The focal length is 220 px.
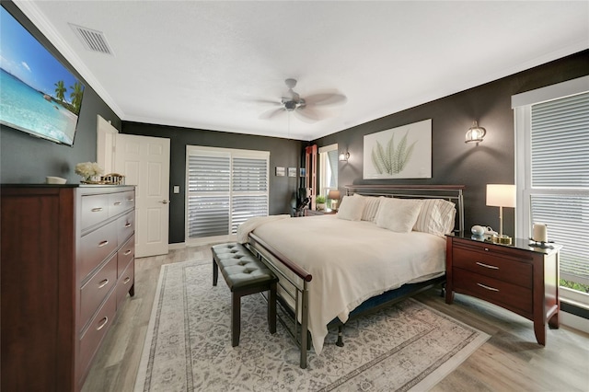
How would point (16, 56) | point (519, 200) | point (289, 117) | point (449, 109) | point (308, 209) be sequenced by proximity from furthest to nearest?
1. point (308, 209)
2. point (289, 117)
3. point (449, 109)
4. point (519, 200)
5. point (16, 56)

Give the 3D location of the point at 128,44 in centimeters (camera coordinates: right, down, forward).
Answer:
(-158, -144, 213)

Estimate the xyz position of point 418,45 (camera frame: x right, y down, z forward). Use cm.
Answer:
(117, -142, 211)

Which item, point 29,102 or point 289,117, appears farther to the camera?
point 289,117

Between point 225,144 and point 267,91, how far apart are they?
2.46 metres

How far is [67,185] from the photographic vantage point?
1170mm

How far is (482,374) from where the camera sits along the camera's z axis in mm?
1615

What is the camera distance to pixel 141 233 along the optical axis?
4.23 m

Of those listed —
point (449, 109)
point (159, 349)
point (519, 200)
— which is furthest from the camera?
point (449, 109)

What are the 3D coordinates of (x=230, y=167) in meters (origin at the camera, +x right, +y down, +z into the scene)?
(-1.51, -0.69, 5.29)

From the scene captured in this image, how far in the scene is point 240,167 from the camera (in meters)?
5.45

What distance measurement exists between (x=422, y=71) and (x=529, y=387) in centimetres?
295

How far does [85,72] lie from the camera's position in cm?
260

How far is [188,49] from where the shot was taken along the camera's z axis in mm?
2189

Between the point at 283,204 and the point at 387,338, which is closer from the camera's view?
the point at 387,338

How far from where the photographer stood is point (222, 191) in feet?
17.3

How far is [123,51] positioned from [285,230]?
2493 millimetres

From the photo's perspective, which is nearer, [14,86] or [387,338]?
[14,86]

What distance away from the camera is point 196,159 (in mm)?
4980

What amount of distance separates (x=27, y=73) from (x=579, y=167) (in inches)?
183

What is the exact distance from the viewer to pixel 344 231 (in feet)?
9.04

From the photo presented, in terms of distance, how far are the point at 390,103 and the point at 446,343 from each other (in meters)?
3.25

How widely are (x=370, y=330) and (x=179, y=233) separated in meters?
4.25
